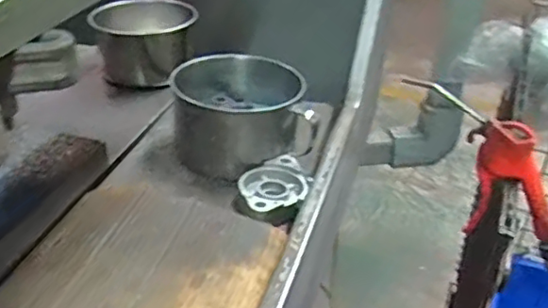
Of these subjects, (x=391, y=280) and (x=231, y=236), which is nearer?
(x=231, y=236)

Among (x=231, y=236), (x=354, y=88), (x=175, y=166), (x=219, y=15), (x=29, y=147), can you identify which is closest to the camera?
(x=231, y=236)

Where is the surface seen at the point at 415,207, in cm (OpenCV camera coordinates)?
(48.4, 18.7, 214.6)

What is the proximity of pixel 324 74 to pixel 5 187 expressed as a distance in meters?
0.689

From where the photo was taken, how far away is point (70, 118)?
0.774m

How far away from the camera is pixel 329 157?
61.3cm

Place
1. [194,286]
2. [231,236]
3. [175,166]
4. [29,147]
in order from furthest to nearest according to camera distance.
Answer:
[175,166] → [29,147] → [231,236] → [194,286]

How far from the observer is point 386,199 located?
84.70 inches

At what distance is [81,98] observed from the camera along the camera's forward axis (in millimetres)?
787

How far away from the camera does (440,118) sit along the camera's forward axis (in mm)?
1144

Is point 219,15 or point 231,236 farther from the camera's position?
point 219,15

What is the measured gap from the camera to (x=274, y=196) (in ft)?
1.882

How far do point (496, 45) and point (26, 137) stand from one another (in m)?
0.809

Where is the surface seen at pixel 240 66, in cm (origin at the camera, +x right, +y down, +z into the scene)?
(-3.8, -9.9, 68.5)

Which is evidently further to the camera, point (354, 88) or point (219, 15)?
point (219, 15)

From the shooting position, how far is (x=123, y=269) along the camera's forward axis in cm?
45.2

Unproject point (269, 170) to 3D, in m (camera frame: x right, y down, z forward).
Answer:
(-0.005, 0.017, 0.611)

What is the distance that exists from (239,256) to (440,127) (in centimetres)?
76.1

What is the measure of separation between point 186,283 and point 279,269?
7.3cm

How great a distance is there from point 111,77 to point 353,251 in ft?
3.812

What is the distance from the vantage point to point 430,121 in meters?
1.152

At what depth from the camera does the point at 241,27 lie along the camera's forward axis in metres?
1.085

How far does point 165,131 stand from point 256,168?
0.133 metres
